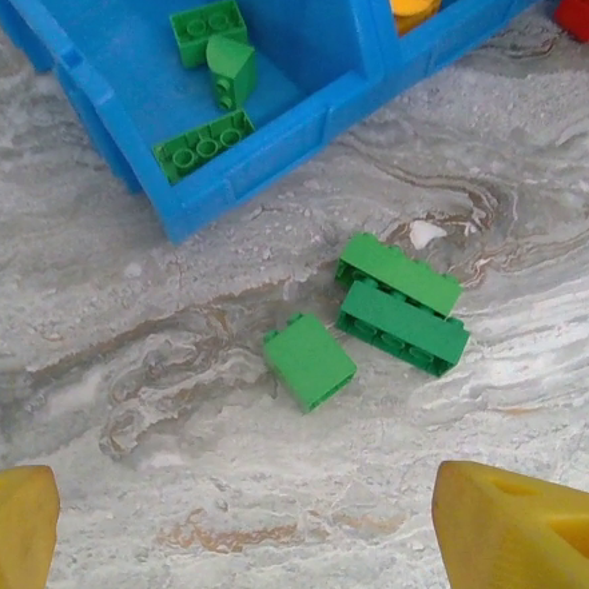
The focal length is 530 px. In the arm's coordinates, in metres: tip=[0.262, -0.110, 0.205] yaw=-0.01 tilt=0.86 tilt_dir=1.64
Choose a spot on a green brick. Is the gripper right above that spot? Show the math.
Green brick: at (413, 334)
Where the gripper would land: (275, 511)
Offset right in the image: about 0.072 m
Offset up in the image: about 0.083 m
Image right, in the arm's axes = (cos(yaw), sin(yaw)) = (cos(-0.01), sin(-0.01)) = (1.000, -0.010)
Image up, in the arm's axes = (-sin(yaw), cos(yaw)) = (0.010, 1.000)
Move = offset right * image right + offset up * image up = 0.072 * (1.000, -0.010) + 0.083 * (0.010, 1.000) = (0.073, 0.082) m
Goal = tip + move = (0.262, -0.110) + (0.073, 0.082) = (0.335, -0.028) m
Distance to move = sqrt(0.073^2 + 0.082^2) = 0.110 m
Lined up (within 0.02 m)? 0.110 >= 0.02, so no
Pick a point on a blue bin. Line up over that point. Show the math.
Blue bin: at (333, 58)
Where the gripper would land: (275, 511)
Offset right in the image: about 0.042 m
Offset up in the image: about 0.245 m
Image right, in the arm's axes = (cos(yaw), sin(yaw)) = (cos(-0.01), sin(-0.01)) = (1.000, -0.010)
Image up, in the arm's axes = (-sin(yaw), cos(yaw)) = (0.010, 1.000)
Move = offset right * image right + offset up * image up = 0.042 * (1.000, -0.010) + 0.245 * (0.010, 1.000) = (0.044, 0.245) m
Goal = tip + move = (0.262, -0.110) + (0.044, 0.245) = (0.306, 0.135) m
Distance to move = sqrt(0.044^2 + 0.245^2) = 0.249 m
Already lined up (within 0.02 m)? 0.249 >= 0.02, so no
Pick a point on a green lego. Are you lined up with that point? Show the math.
Green lego: at (306, 358)
Where the gripper would land: (275, 511)
Offset right in the image: about 0.018 m
Offset up in the image: about 0.071 m
Image right, in the arm's axes = (cos(yaw), sin(yaw)) = (cos(-0.01), sin(-0.01)) = (1.000, -0.010)
Image up, in the arm's axes = (-sin(yaw), cos(yaw)) = (0.010, 1.000)
Move = offset right * image right + offset up * image up = 0.018 * (1.000, -0.010) + 0.071 * (0.010, 1.000) = (0.019, 0.071) m
Goal = tip + move = (0.262, -0.110) + (0.019, 0.071) = (0.281, -0.039) m
Distance to move = sqrt(0.019^2 + 0.071^2) = 0.073 m
Lined up (within 0.02 m)? 0.073 >= 0.02, so no
